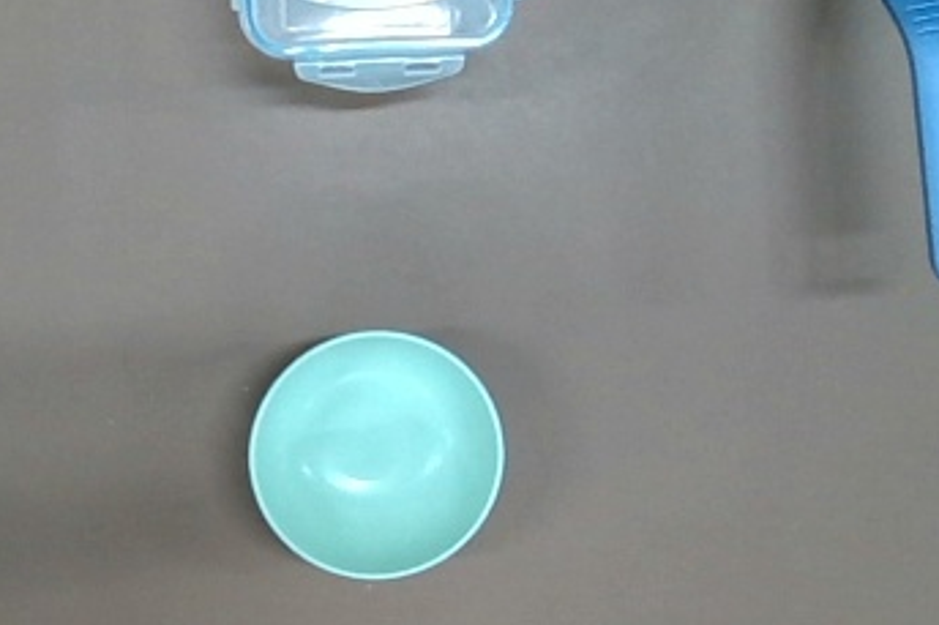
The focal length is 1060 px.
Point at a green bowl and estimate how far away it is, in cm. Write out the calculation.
Position in the image: (375, 435)
Edges: (286, 545), (466, 366)
Size in pixels = √((466 - 286)² + (545 - 366)²) = 254 px
True size ≈ 13.8 cm
Depth = focal length · true size / size in pixels = 1060 · 13.8 / 254 = 57.6 cm
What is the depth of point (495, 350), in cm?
60.6
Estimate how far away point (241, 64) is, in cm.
57.4
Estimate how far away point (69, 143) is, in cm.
57.7
